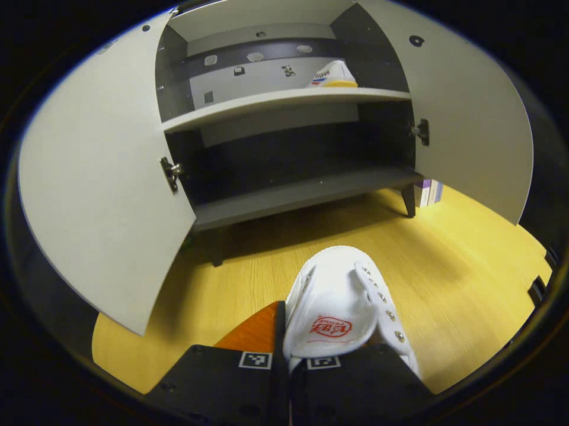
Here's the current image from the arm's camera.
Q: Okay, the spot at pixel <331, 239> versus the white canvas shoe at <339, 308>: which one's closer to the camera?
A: Pretty sure it's the white canvas shoe at <339, 308>.
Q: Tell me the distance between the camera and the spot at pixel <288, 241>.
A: Roughly 16.4 inches from the viewpoint.
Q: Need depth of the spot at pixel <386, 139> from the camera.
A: Depth: 16.0 inches.
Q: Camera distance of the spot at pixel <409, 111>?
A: Its depth is about 10.8 inches.
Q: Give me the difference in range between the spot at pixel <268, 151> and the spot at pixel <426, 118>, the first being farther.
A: Around 11.7 inches, I think.
